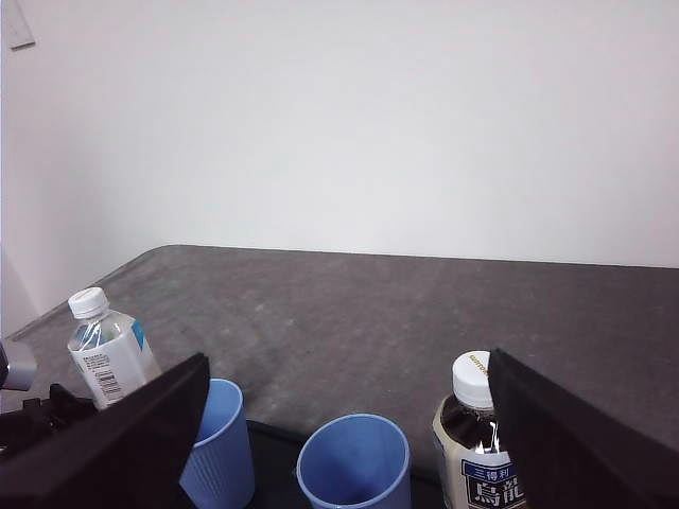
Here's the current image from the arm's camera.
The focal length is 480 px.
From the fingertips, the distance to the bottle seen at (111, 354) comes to 38.5 centimetres.
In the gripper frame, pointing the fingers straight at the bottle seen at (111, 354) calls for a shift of 21.5 centimetres to the left and 17.2 centimetres down.
